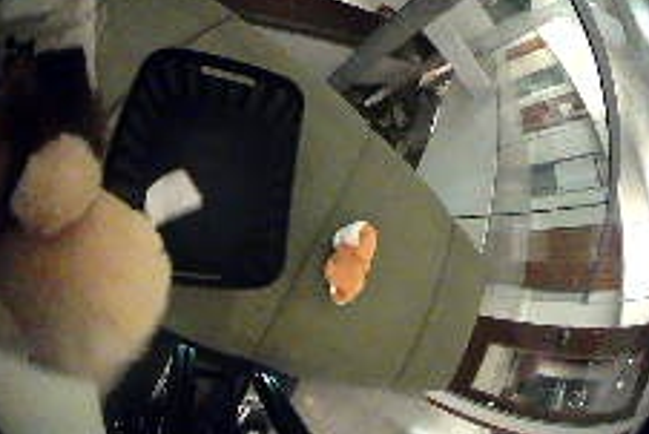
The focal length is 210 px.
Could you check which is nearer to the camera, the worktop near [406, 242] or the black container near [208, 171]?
black container
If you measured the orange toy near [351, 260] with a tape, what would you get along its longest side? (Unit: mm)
215
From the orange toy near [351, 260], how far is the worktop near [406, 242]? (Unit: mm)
300
